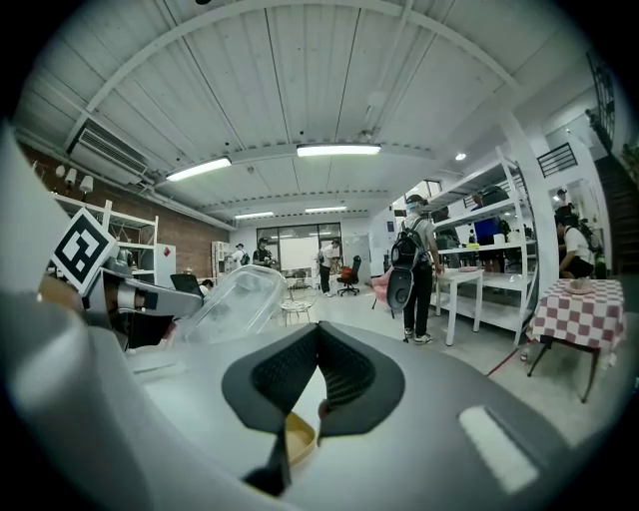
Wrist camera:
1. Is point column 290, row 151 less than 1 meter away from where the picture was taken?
no
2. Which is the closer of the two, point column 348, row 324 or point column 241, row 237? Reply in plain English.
Comparing how far point column 348, row 324 and point column 241, row 237 are from the camera, the nearer is point column 348, row 324.
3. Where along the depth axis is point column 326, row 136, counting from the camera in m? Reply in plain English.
Seen from the camera, point column 326, row 136 lies at a depth of 1.99 meters.
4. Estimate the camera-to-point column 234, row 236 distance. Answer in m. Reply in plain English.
Relative to the camera, point column 234, row 236 sits at a depth of 5.07 meters.
